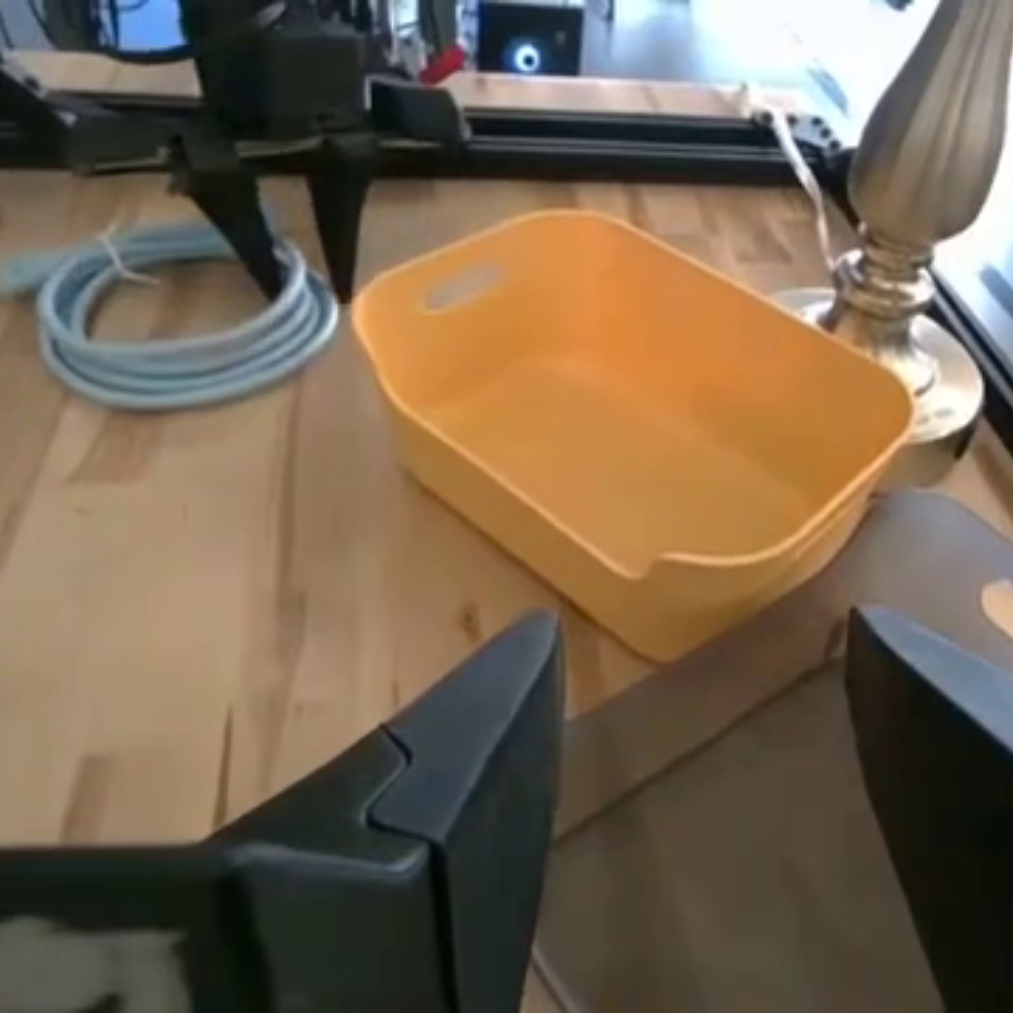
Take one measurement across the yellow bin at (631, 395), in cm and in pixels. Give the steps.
Physical size ~ 15.3 cm
Edges: (511, 555), (734, 280)
Apparent size = sqrt((734 - 511)**2 + (555 - 280)**2) = 354 px
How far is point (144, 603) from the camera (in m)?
0.340
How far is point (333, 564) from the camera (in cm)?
36.5
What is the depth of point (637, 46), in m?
2.964
